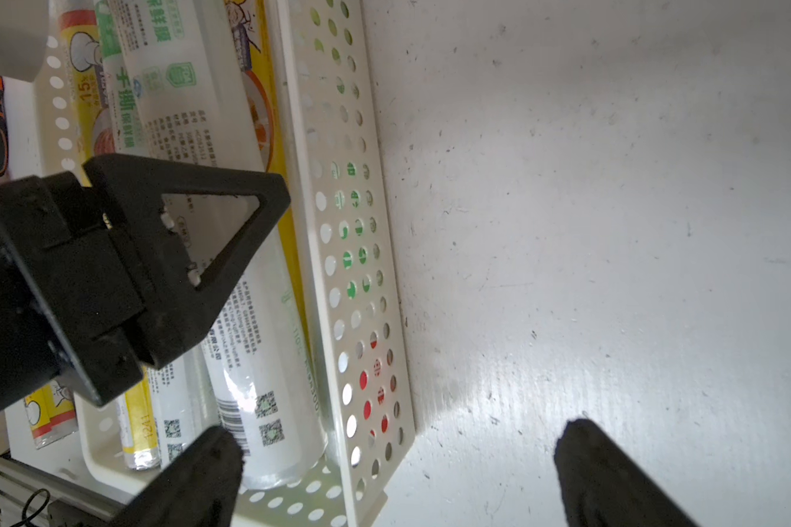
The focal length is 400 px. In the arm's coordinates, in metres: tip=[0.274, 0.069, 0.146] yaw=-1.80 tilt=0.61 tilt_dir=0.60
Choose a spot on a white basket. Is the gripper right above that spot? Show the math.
White basket: at (313, 517)
Going straight down, the gripper lands at: (504, 309)
Offset right in the image: about -0.083 m
Offset up in the image: about -0.099 m
Image right, in the arm's axes = (cos(yaw), sin(yaw)) = (cos(-1.80), sin(-1.80)) = (-0.227, -0.974)
Image up, in the arm's axes = (-sin(yaw), cos(yaw)) = (0.974, -0.227)
Move = offset right * image right + offset up * image up = -0.083 * (-0.227, -0.974) + (-0.099) * (0.974, -0.227) = (-0.078, 0.103) m
Goal = tip + move = (0.274, 0.069) + (-0.078, 0.103) = (0.196, 0.172) m
Distance to move = sqrt((-0.078)^2 + 0.103^2) = 0.129 m
Lined up (within 0.02 m)? 0.129 >= 0.02, so no
